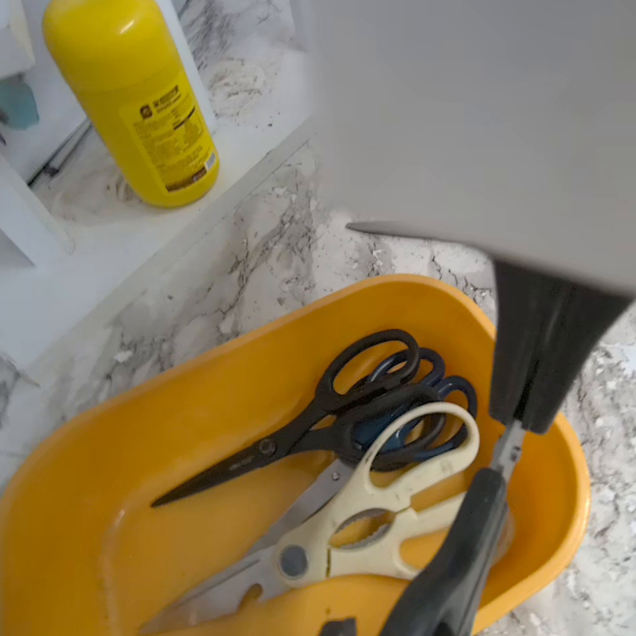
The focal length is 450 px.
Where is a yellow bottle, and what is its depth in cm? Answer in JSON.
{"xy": [109, 39], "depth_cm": 26.4}
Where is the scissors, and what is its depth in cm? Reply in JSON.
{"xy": [293, 562], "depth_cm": 23.0}
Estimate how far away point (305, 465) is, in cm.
26.3
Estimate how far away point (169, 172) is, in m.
0.333
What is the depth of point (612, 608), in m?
0.222
